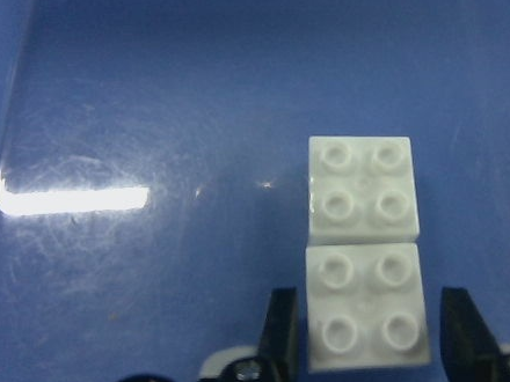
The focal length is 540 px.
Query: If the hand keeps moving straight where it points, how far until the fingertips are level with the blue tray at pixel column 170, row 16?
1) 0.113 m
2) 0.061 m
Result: 2
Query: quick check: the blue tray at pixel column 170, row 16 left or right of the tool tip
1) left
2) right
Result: 1
